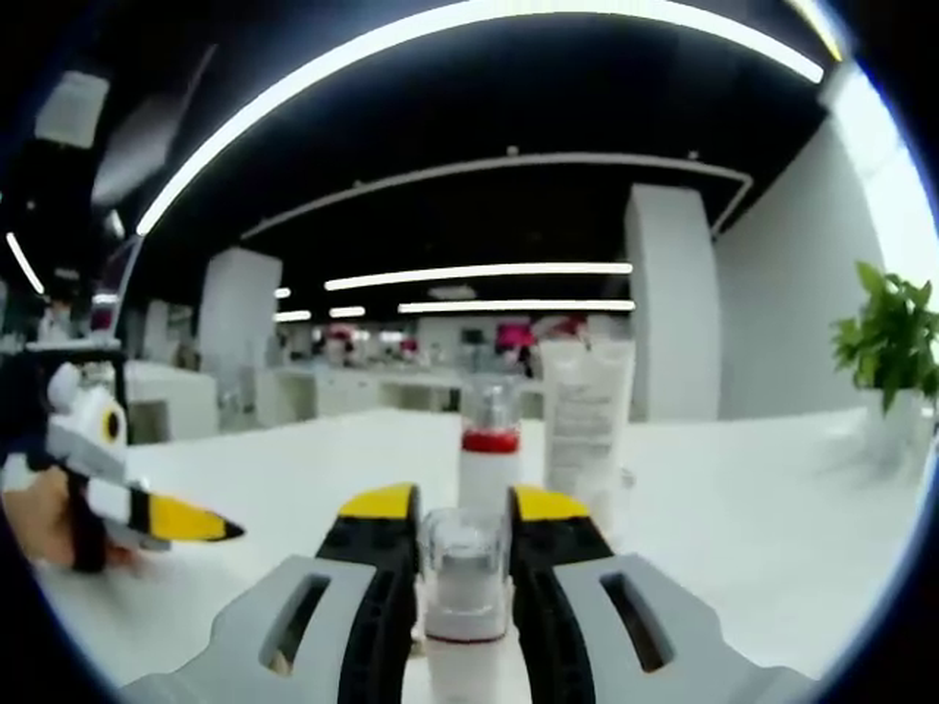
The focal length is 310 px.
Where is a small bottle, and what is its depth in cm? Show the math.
Location: (490, 443)
Edges: (461, 445), (520, 445)
Size in pixels = 520 − 461 = 59 px
Actual size ≈ 3.6 cm
Depth = focal length × actual size ÷ size in pixels = 310 × 3.6 ÷ 59 = 18.9 cm
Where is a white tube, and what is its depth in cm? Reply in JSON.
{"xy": [589, 380], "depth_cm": 17.6}
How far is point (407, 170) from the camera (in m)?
2.584
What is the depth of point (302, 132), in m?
1.990
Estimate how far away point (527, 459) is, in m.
0.545
